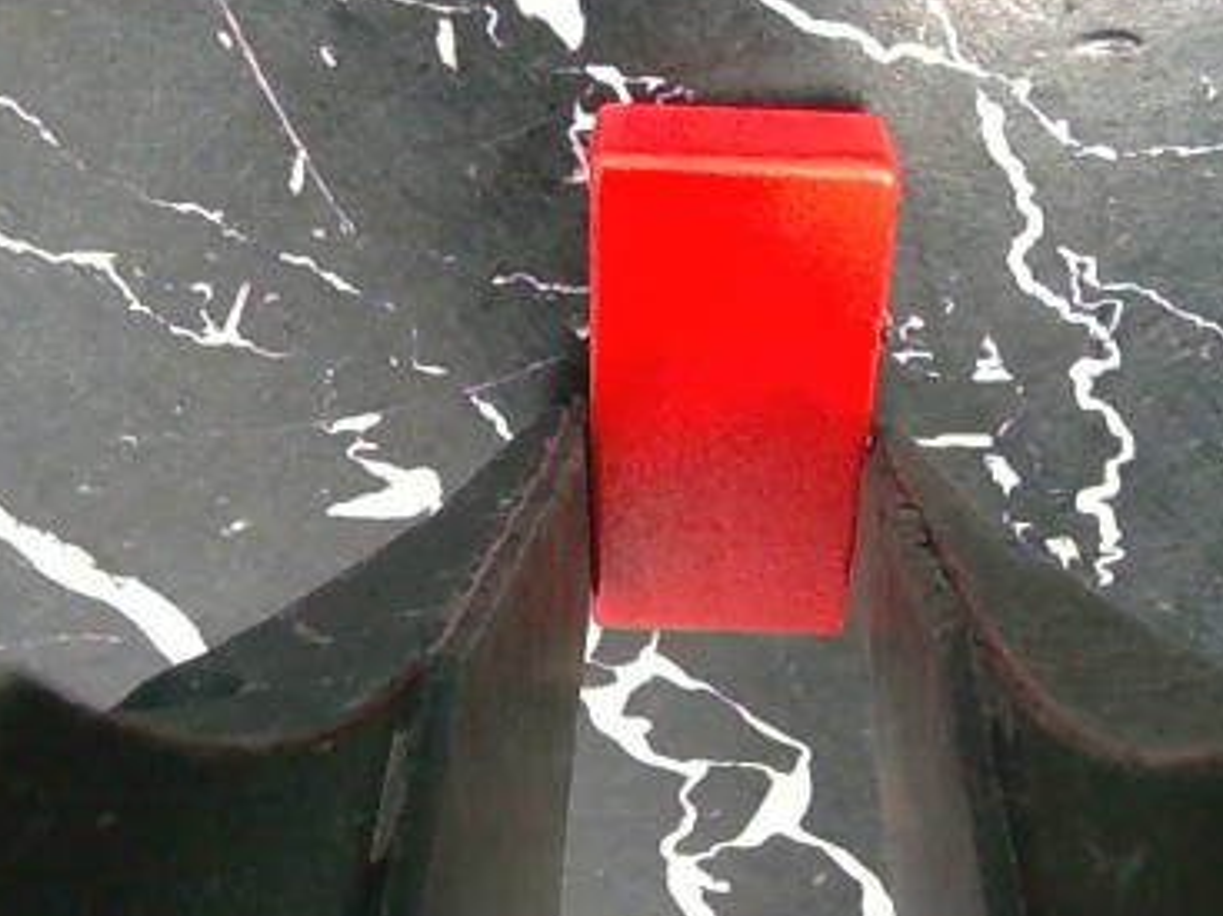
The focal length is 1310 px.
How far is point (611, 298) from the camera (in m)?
0.126
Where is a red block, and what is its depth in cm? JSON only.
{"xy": [744, 224], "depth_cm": 12.2}
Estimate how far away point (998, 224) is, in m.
0.142
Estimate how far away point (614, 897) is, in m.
0.188
